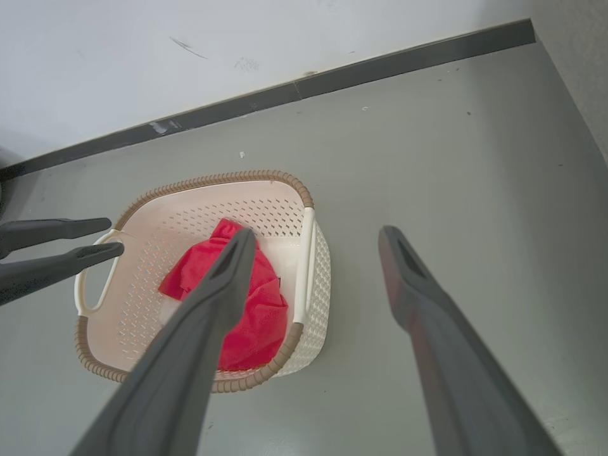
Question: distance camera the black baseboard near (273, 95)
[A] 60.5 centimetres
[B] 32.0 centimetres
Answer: [A] 60.5 centimetres

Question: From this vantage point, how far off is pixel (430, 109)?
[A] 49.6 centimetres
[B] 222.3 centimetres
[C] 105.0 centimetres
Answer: [A] 49.6 centimetres

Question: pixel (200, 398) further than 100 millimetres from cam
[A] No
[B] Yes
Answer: [A] No

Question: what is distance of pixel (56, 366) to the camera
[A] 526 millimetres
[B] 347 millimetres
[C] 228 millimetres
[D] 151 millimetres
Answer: [A] 526 millimetres

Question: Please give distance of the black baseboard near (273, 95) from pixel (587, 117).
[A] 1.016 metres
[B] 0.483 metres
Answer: [B] 0.483 metres

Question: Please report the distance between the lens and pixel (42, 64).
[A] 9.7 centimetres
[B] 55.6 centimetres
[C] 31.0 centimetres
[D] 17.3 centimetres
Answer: [B] 55.6 centimetres

